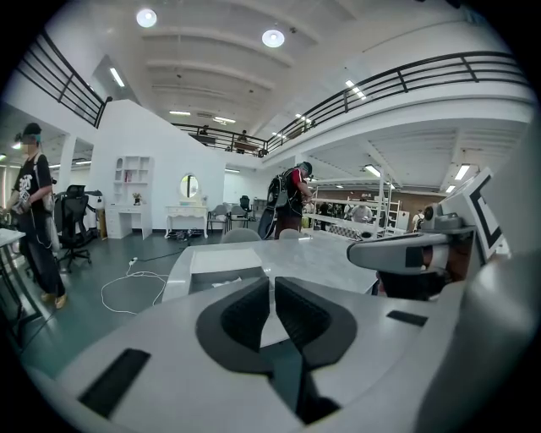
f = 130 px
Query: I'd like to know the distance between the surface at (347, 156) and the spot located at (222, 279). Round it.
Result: Roughly 442cm.
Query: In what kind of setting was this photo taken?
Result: A large indoor workspace with an upper balcony
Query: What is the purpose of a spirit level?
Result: A spirit level is used to check whether a surface is perfectly horizontal or vertical.
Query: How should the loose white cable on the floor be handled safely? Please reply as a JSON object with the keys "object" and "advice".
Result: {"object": "white cable", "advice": "Lift it gently without pulling on its ends, then coil it loosely away from the walkway."}
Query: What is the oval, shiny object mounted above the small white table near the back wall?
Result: It is a mirror.
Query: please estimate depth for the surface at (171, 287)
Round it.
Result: Roughly 33cm.
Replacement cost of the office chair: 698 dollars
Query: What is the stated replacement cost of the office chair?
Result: 698 dollars
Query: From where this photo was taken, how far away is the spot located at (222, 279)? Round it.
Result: Roughly 39cm.
